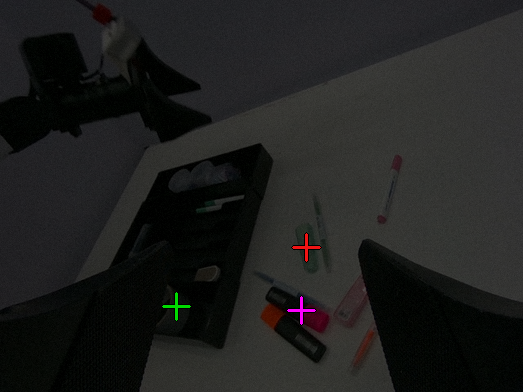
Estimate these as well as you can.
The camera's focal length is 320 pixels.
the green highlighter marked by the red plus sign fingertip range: 355 mm
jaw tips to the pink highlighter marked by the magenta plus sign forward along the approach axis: 81 mm
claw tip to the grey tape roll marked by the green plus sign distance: 436 mm
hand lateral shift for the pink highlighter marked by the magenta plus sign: right: 46 mm
